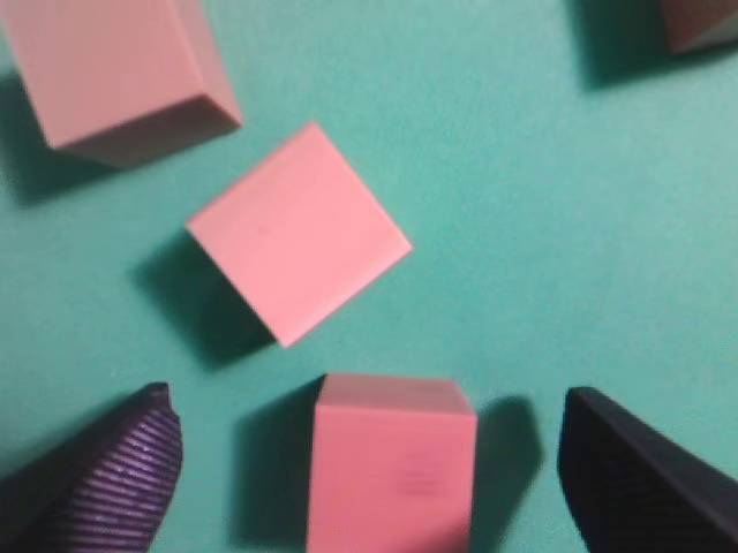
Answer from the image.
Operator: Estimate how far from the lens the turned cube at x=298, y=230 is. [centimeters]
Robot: Estimated at 10.3 centimeters.
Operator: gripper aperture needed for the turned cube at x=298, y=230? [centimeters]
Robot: I'd estimate 3.0 centimeters.
